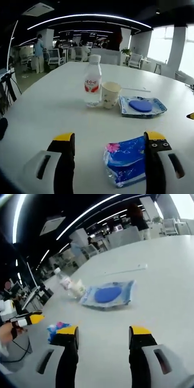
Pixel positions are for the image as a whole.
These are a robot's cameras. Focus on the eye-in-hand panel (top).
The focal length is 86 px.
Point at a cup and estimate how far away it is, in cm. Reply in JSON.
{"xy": [110, 94], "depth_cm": 26.7}
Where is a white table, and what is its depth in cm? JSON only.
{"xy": [38, 113], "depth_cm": 21.9}
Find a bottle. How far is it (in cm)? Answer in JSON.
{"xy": [93, 81], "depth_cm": 24.6}
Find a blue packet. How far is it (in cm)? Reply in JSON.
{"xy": [126, 161], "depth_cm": 12.8}
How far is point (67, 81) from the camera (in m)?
0.45
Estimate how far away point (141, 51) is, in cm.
437.9
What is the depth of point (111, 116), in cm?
27.6
